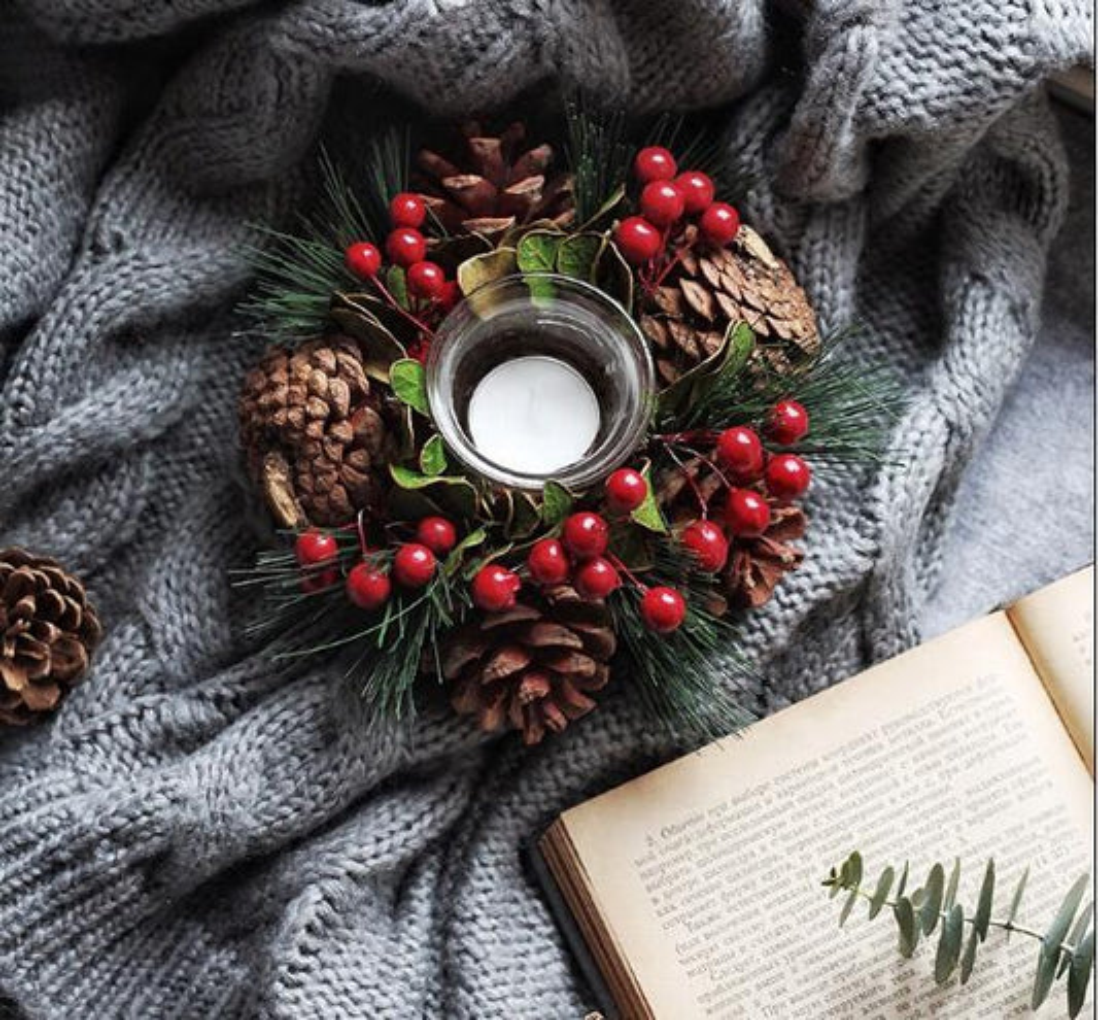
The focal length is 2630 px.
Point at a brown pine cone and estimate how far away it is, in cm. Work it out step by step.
Pixel: (316, 433)
Edges: (301, 345), (328, 524)
Apparent span = √((328 - 301)² + (524 - 345)²) = 181 px
Physical span ≈ 5.2 cm
Depth = focal length · physical span / apparent span = 2630 · 5.2 / 181 = 75.6 cm
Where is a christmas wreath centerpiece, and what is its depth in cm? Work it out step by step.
Pixel: (538, 423)
Edges: (526, 738), (569, 108)
Apparent span = √((569 - 526)² + (738 - 108)²) = 631 px
Physical span ≈ 18.5 cm
Depth = focal length · physical span / apparent span = 2630 · 18.5 / 631 = 77.1 cm
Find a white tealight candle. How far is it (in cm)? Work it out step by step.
Pixel: (534, 415)
Edges: (470, 415), (598, 417)
Apparent span = √((598 - 470)² + (417 - 415)²) = 128 px
Physical span ≈ 3.8 cm
Depth = focal length · physical span / apparent span = 2630 · 3.8 / 128 = 78.1 cm
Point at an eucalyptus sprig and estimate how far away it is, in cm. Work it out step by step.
Pixel: (977, 922)
Edges: (825, 878), (1092, 959)
Apparent span = √((1092 - 825)² + (959 - 878)²) = 279 px
Physical span ≈ 8.3 cm
Depth = focal length · physical span / apparent span = 2630 · 8.3 / 279 = 78.2 cm
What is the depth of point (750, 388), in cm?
77.0
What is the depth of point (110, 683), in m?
0.811
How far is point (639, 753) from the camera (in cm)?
81.0
